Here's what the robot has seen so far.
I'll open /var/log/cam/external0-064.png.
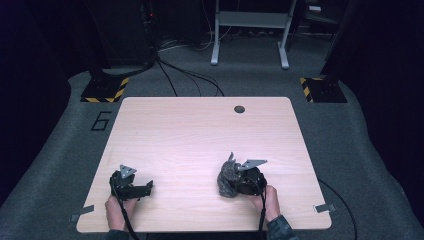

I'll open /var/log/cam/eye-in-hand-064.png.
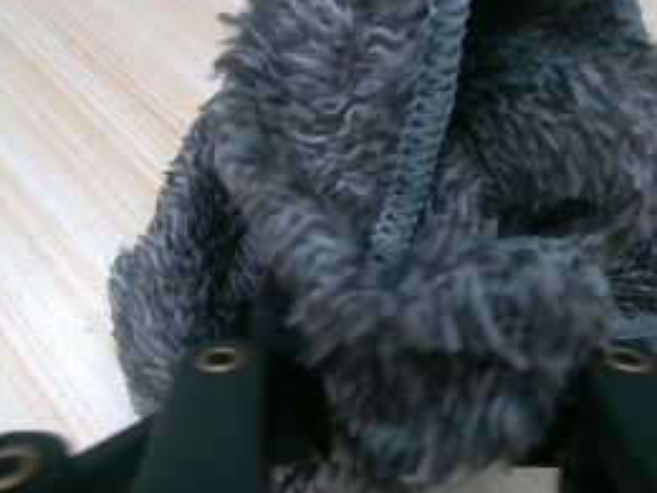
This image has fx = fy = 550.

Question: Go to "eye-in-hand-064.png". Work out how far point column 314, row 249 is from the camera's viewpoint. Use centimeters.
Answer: 7.3

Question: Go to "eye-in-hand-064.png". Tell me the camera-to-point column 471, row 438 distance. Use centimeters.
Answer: 6.9

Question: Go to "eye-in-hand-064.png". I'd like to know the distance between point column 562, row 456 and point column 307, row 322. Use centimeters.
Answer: 3.9

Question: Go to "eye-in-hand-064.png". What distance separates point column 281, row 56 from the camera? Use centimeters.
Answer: 8.5

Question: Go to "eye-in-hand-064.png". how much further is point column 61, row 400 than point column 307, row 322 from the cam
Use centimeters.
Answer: 6.4

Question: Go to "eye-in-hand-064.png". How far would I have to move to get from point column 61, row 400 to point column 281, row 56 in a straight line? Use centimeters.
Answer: 10.1

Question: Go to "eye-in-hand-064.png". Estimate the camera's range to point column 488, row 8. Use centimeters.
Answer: 8.5

